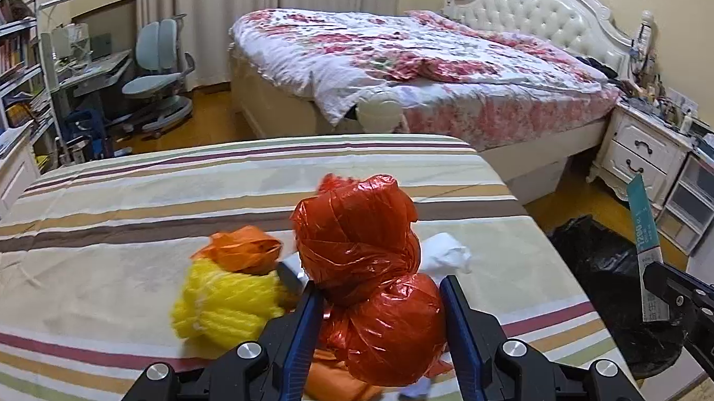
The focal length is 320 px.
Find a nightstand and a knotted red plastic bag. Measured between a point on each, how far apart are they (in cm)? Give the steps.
Nightstand: pixel (639, 144), depth ~ 133.6 cm
Knotted red plastic bag: pixel (357, 241), depth ~ 10.6 cm
Difference in the image plane ~ 149.7 cm
Depth difference = 133.6 - 10.6 = 123.0 cm
Straight-line distance = sqrt(difference in the image plane**2 + depth difference**2) = sqrt(149.7**2 + 123.0**2) = 193.8 cm
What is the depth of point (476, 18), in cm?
236.0
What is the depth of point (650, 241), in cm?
14.6
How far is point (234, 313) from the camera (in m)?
0.164
